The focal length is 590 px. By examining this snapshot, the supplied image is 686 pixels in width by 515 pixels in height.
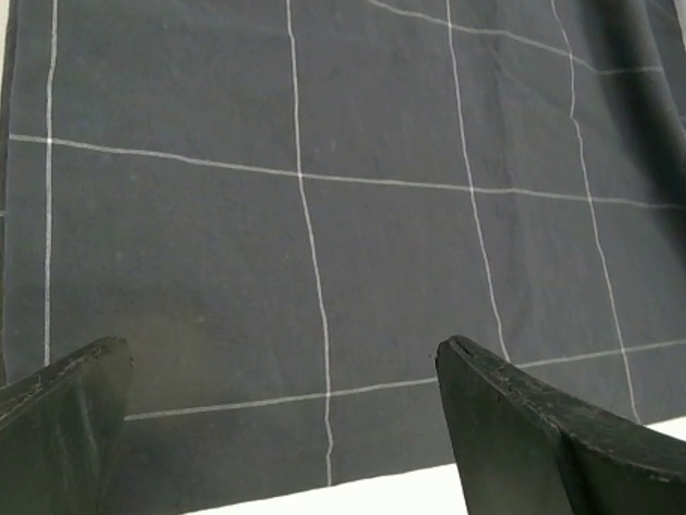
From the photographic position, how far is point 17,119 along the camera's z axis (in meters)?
0.178

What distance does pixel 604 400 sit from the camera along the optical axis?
0.307 metres

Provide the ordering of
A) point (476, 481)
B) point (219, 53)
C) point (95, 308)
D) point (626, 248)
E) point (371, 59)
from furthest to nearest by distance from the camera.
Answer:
1. point (626, 248)
2. point (371, 59)
3. point (219, 53)
4. point (95, 308)
5. point (476, 481)

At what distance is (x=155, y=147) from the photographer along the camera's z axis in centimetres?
20.1

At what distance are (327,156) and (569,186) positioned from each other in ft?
0.528

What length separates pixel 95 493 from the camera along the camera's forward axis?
0.123m

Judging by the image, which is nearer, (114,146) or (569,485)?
(569,485)

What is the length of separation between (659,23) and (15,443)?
0.495m

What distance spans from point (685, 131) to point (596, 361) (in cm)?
21.2

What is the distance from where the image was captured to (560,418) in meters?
0.092

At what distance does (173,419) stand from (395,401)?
9.0 cm

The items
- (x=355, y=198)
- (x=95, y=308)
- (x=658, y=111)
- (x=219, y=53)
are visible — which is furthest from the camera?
(x=658, y=111)

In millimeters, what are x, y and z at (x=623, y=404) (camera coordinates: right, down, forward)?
(149, 78, 316)

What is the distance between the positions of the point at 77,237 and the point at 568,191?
0.855 ft

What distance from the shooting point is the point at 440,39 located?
0.303 metres

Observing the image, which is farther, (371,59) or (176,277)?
(371,59)

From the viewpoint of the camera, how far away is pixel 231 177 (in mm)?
216

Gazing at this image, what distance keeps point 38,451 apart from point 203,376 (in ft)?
0.307

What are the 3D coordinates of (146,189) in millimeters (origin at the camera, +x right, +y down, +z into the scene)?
(-66, -23, 195)

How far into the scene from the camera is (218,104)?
22.0cm

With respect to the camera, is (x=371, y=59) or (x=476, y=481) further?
(x=371, y=59)

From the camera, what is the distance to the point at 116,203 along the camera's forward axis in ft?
0.618

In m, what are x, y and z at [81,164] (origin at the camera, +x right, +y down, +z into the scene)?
(-0.084, -0.030, 0.185)
